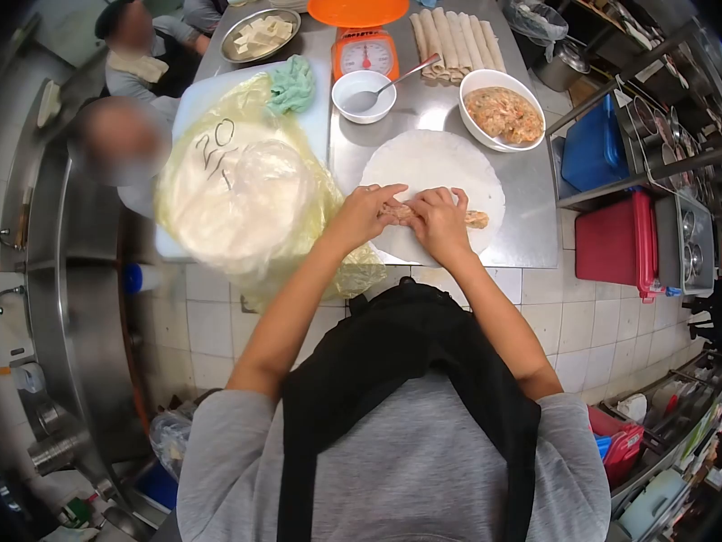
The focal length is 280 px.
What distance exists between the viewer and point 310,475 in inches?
6.67

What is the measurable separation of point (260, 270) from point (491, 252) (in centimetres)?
37.7

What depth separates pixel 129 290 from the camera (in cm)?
109.1

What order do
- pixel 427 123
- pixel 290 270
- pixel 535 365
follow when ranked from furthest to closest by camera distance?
pixel 427 123, pixel 290 270, pixel 535 365

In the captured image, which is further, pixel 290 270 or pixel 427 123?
pixel 427 123

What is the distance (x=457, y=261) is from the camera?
365 mm

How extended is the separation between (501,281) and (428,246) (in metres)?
1.11

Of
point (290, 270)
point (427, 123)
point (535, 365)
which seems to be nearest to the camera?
point (535, 365)

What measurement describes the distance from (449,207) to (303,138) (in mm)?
263

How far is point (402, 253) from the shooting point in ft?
1.46

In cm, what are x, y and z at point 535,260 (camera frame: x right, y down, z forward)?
(32.2, -1.9, 44.0)

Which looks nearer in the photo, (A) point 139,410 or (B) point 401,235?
(B) point 401,235

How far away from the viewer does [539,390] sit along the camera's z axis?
0.849 feet

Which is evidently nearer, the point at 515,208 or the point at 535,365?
the point at 535,365

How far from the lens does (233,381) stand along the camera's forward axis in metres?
0.29

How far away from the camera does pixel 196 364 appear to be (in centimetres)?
135.8

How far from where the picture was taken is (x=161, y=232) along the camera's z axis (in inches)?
16.59

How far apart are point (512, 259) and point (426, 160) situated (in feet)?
0.76

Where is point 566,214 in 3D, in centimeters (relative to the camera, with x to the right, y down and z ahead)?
(117.7, -32.7, 124.3)

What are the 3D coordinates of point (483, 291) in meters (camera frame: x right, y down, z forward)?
(0.164, 0.027, 0.346)

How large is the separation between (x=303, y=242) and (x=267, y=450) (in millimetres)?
299

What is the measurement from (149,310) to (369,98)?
1.64 m

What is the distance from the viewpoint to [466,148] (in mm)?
440
